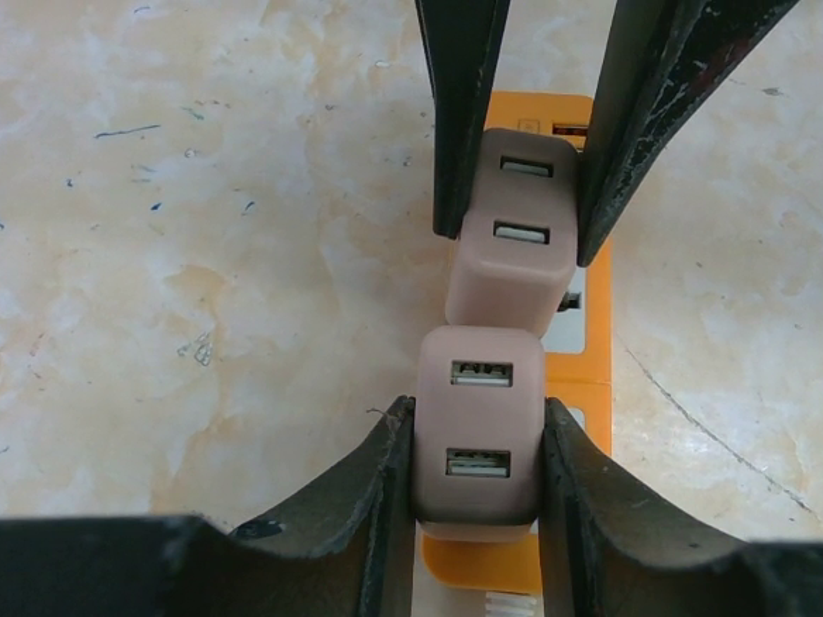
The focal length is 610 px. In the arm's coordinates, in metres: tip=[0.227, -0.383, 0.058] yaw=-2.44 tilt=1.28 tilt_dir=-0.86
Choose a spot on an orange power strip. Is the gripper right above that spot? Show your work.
Orange power strip: pixel (471, 566)
Where the gripper would land: (479, 414)
Gap right in the image ≈ -0.002 m
Gap up in the image ≈ -0.035 m
Image right, in the arm's axes = (cos(yaw), sin(yaw)) = (cos(-2.44), sin(-2.44)) = (-0.764, -0.645)
Image up, in the arm's axes = (-sin(yaw), cos(yaw)) = (0.645, -0.764)
Move = gap right × image right + gap up × image up = -0.002 × (-0.764, -0.645) + (-0.035) × (0.645, -0.764) = (-0.021, 0.028) m
Goal = tip + move = (0.227, -0.383) + (-0.021, 0.028) = (0.206, -0.355) m
Length of the move = √((-0.021)² + 0.028²) = 0.035 m
Lined up (within 0.02 m)? 0.035 ≥ 0.02, so no
